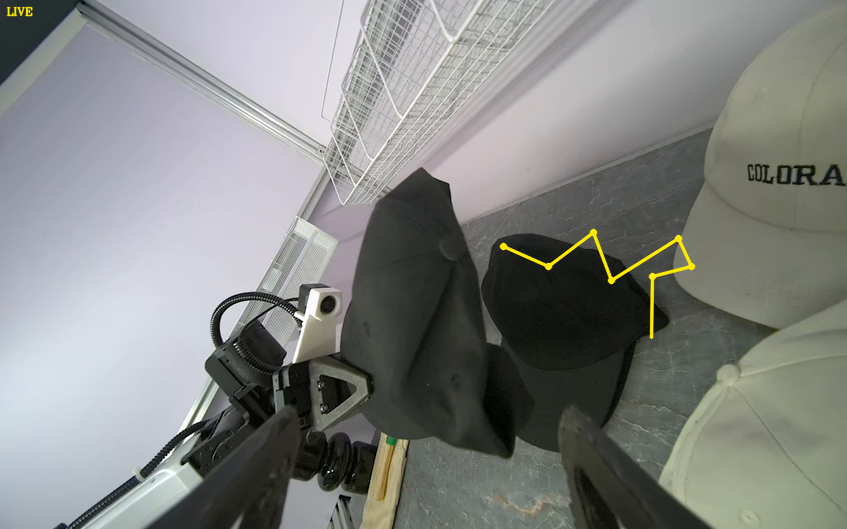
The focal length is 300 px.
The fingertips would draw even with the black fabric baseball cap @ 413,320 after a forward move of 2.9 inches.
